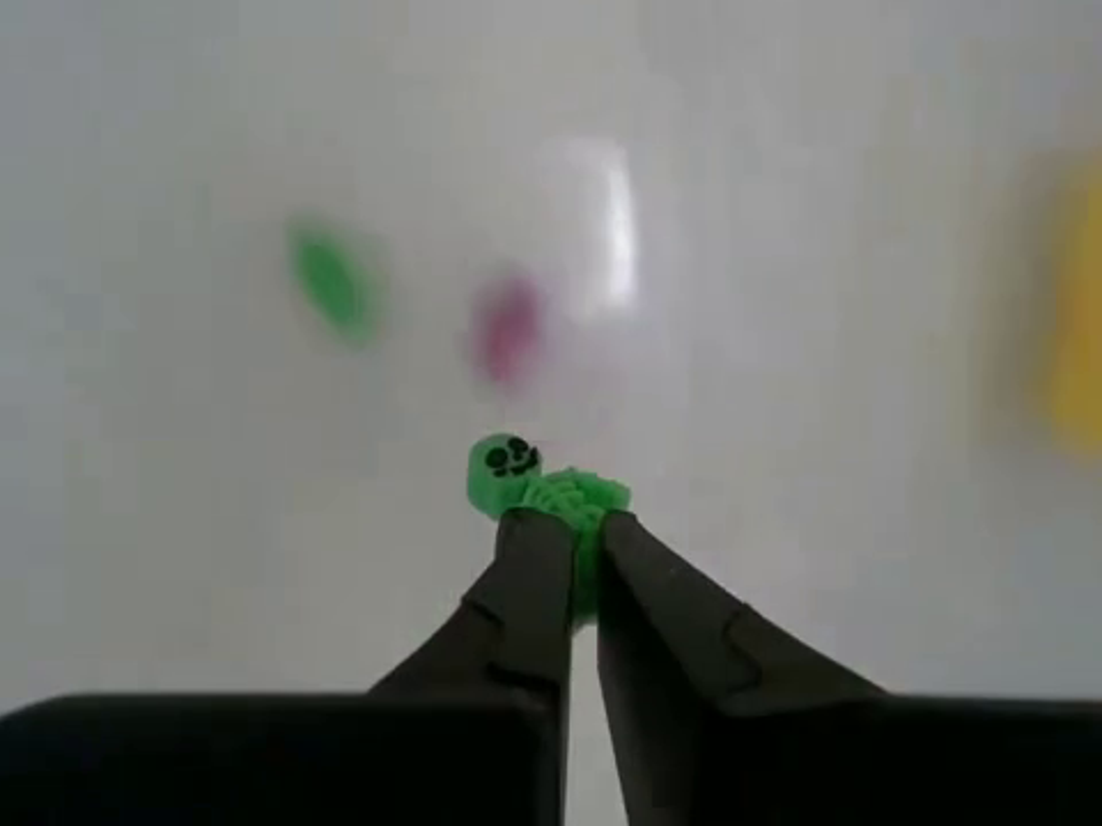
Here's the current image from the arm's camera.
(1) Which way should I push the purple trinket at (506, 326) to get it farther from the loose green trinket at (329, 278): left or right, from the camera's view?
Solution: right
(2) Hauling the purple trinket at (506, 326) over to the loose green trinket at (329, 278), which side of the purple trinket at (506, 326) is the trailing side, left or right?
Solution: right
